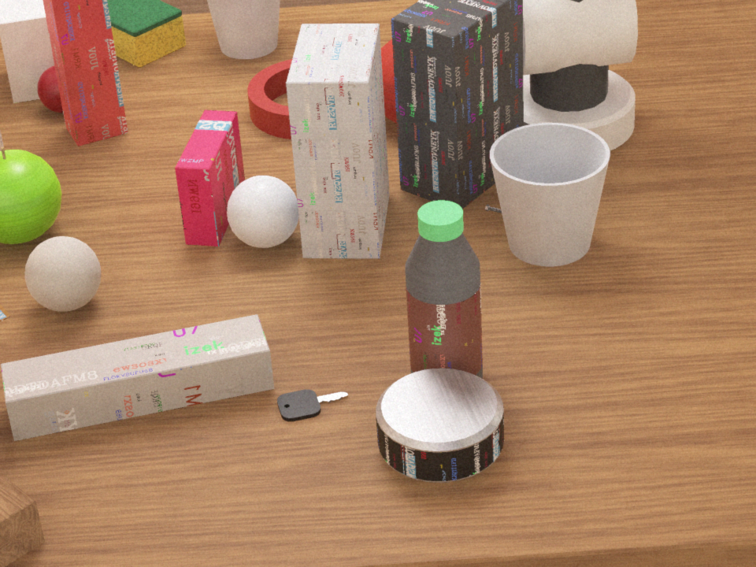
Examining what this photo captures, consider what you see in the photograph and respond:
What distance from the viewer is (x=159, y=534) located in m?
1.14

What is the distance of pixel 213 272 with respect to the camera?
1371mm

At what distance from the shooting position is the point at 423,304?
46.61 inches

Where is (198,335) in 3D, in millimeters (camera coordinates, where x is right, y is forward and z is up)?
(-127, 1246, -37)

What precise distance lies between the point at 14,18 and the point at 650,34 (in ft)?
1.91

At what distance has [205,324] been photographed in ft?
4.12

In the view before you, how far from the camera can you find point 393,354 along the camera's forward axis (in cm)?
127.4

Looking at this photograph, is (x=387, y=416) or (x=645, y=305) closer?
(x=387, y=416)

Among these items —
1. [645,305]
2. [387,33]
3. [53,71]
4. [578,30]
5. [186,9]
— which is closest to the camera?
[645,305]

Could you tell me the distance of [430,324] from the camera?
1191 millimetres

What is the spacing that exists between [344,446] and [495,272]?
0.23m

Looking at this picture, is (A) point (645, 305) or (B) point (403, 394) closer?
(B) point (403, 394)

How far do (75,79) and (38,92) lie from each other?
0.265 ft

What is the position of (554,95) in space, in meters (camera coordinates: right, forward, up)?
(0.146, 1.467, 0.156)

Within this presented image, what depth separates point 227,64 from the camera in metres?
1.64

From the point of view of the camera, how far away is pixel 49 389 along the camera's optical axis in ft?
3.96

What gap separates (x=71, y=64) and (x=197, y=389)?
0.39 m
